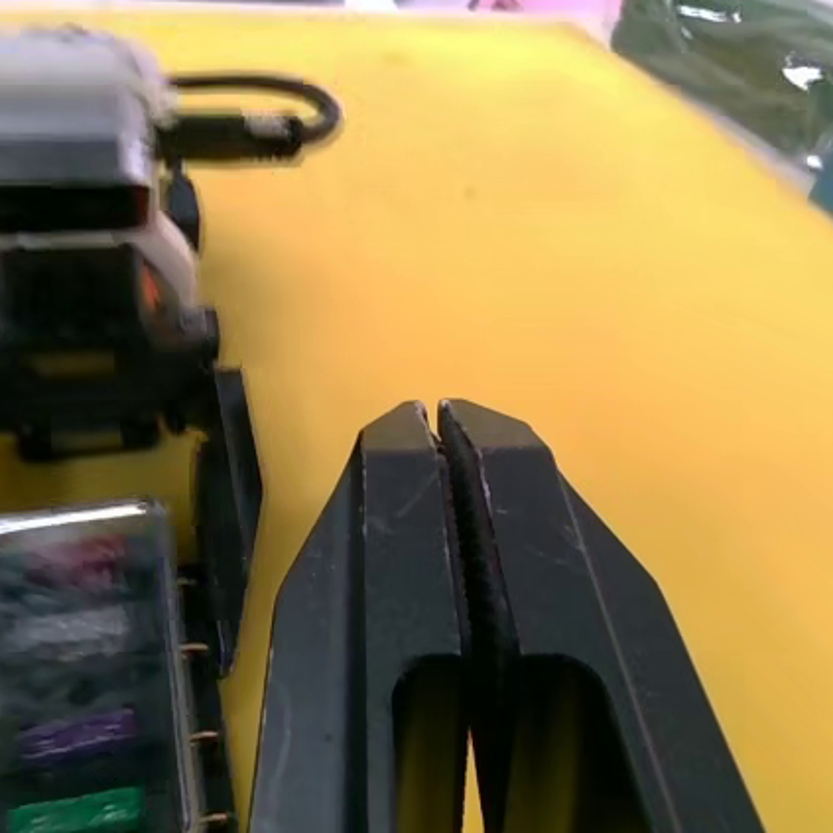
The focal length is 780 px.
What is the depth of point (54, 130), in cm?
14.9
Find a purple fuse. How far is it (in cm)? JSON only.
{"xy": [58, 741], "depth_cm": 12.9}
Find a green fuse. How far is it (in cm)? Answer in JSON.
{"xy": [105, 812], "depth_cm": 12.3}
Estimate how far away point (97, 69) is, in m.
0.15
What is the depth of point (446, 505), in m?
0.07
